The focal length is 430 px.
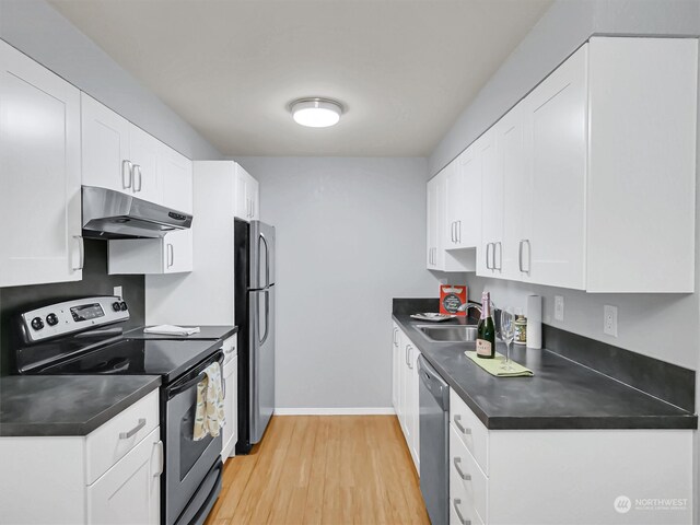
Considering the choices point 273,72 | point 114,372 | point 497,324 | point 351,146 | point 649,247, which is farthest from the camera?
point 351,146

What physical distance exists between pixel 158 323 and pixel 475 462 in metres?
2.43

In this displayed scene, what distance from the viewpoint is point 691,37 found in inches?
54.2

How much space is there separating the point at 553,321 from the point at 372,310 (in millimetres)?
2039

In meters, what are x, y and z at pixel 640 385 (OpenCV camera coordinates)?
(1.07, 0.45, 1.58)

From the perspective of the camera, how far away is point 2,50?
55.2 inches

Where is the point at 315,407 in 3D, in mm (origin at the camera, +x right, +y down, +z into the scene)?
(-326, 1370, 4062)

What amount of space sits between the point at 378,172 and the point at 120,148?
2440mm

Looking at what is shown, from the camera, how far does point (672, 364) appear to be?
142cm

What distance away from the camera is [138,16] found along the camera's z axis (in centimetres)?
174

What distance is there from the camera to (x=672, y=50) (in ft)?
4.54

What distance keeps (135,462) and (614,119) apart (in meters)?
2.08

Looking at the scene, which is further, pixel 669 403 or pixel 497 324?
pixel 497 324

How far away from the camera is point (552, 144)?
1.60 meters

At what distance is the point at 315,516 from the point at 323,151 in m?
2.84

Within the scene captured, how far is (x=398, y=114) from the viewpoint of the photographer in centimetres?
289

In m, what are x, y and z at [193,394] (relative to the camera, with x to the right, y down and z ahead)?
(-0.79, 0.66, 2.15)

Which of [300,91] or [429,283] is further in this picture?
[429,283]

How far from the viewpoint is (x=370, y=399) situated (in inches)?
161

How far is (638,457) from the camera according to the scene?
1.36 metres

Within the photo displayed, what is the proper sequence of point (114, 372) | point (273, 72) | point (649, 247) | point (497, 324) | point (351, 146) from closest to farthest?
point (649, 247) < point (114, 372) < point (273, 72) < point (497, 324) < point (351, 146)

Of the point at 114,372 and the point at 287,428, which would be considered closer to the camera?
the point at 114,372

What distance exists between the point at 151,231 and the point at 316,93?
1233 millimetres
